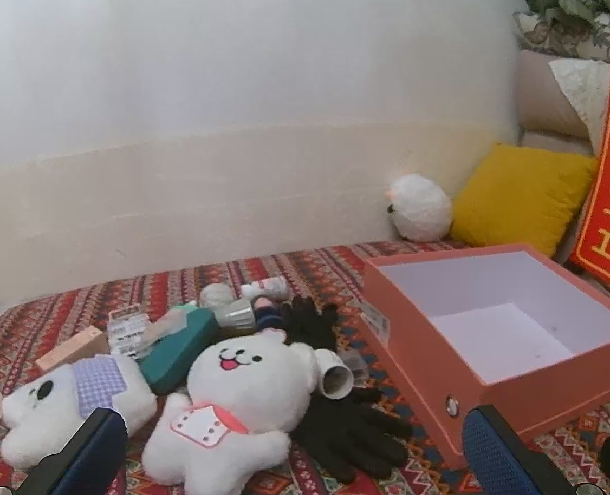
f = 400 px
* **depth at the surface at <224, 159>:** 36.1 inches
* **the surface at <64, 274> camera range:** 34.2 inches
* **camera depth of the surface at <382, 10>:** 35.8 inches
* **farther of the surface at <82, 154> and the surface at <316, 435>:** the surface at <82, 154>
